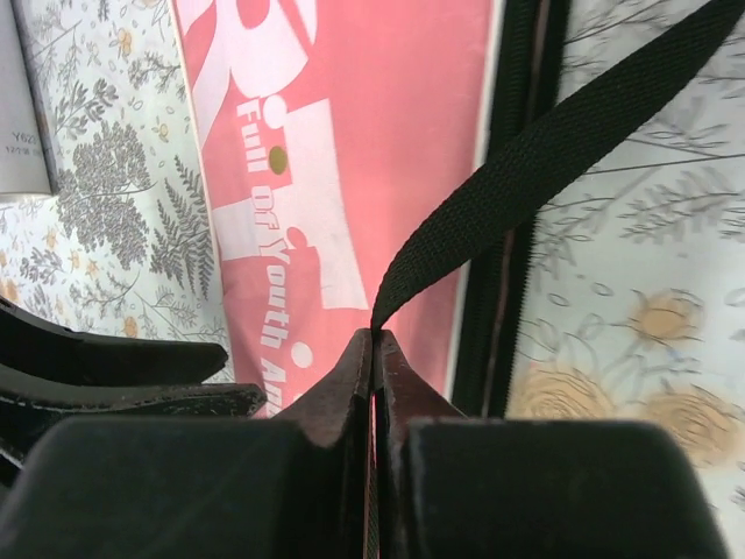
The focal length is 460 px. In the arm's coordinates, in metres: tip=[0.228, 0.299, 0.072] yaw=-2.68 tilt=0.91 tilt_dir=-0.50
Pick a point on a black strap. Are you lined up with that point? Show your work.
Black strap: at (565, 142)
Where the gripper would land, going straight down: (423, 323)
Gap right in the picture ≈ 0.052 m
Gap up in the picture ≈ 0.061 m
Picture right, in the arm's axes = (cos(yaw), sin(yaw)) = (cos(-2.68), sin(-2.68)) = (-0.895, -0.445)
Picture up, in the arm's axes = (-sin(yaw), cos(yaw)) = (0.445, -0.895)
Move = gap right * picture right + gap up * picture up = 0.052 * (-0.895, -0.445) + 0.061 * (0.445, -0.895) = (-0.019, -0.078) m
Target = tip + move = (0.228, 0.299) + (-0.019, -0.078) = (0.209, 0.221) m
Distance to move = sqrt((-0.019)^2 + (-0.078)^2) = 0.080 m
Lined up (within 0.02 m)? 0.080 >= 0.02, so no
